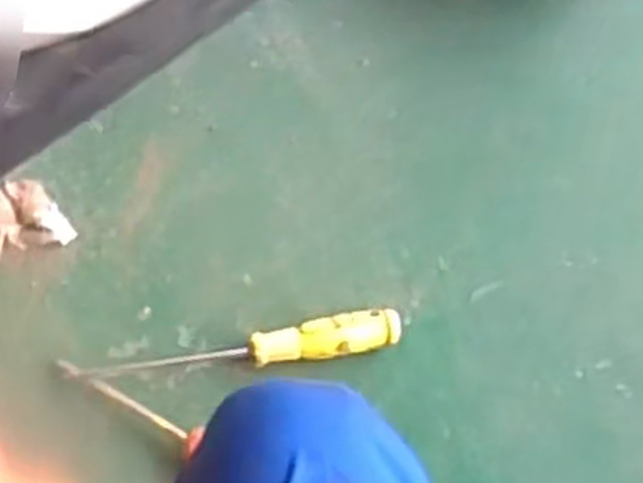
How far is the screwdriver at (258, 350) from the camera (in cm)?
79.3
